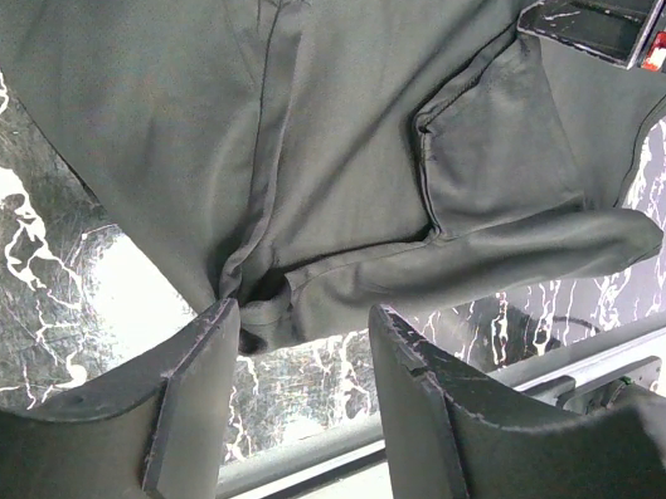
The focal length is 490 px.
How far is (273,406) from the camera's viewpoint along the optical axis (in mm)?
300

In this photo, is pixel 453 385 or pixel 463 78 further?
pixel 463 78

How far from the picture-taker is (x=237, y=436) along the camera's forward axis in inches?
11.41

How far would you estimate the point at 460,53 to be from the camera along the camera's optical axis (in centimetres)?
31.9

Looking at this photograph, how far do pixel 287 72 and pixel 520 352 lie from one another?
321 millimetres

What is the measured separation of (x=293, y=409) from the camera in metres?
0.309

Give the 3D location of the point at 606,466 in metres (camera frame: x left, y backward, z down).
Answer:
(-0.021, -0.039, 0.017)

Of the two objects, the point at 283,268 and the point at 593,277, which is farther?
the point at 593,277

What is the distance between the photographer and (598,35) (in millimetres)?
300

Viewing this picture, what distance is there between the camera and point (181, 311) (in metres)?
0.252

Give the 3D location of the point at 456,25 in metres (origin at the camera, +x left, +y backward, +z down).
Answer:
(-0.078, -0.312, -0.142)

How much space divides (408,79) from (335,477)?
272mm

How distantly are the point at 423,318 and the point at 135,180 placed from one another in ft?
0.729

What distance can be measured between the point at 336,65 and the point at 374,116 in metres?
0.038

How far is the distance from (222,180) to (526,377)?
0.350 metres

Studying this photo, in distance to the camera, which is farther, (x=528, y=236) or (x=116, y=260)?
(x=528, y=236)

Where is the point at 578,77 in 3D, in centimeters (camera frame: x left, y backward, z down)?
(-19.4, -39.5, -13.7)

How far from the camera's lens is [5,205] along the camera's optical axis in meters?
0.197

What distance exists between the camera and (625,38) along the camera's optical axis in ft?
0.951

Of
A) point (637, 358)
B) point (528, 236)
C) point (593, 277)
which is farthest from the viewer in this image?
point (637, 358)

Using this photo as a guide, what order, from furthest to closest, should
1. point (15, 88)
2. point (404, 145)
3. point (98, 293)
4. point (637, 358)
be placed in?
point (637, 358), point (404, 145), point (98, 293), point (15, 88)

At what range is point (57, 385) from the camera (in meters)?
0.225

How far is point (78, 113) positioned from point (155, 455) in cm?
18.1
